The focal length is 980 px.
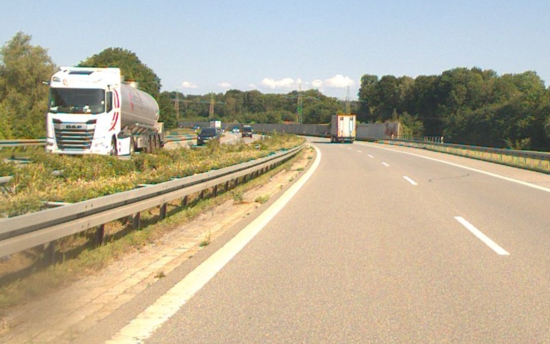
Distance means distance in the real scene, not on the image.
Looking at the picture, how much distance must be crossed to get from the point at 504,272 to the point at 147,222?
6.45 metres

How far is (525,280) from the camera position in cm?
1008

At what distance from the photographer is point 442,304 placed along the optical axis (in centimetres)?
875

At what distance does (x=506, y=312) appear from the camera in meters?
8.37

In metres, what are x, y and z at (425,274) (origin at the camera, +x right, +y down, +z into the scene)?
(1.63, 1.06, 10.58)

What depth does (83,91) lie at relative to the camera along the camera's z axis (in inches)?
1723

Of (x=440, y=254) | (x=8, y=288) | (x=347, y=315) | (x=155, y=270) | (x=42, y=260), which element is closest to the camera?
(x=347, y=315)

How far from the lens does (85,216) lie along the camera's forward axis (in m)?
10.6

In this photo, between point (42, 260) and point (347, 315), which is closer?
point (347, 315)

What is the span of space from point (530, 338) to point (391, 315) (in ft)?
4.58

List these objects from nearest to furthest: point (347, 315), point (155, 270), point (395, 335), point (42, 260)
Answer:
point (395, 335), point (347, 315), point (42, 260), point (155, 270)

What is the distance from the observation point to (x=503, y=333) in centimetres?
742

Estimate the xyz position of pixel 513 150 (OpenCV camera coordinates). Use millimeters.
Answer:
(12725, -1073, 51811)

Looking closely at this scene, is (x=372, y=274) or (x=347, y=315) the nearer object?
(x=347, y=315)

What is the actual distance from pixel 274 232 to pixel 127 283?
5.29 m

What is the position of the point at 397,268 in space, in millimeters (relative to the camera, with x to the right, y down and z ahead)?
(1389, 1043, 11169)

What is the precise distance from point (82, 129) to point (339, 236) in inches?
1146

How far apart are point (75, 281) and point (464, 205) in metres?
12.0

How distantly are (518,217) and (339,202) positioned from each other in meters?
4.98

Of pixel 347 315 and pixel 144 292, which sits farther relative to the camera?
pixel 144 292

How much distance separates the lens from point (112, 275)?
1091 centimetres

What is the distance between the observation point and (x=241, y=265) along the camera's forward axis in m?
11.5

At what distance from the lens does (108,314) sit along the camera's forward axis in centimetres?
860
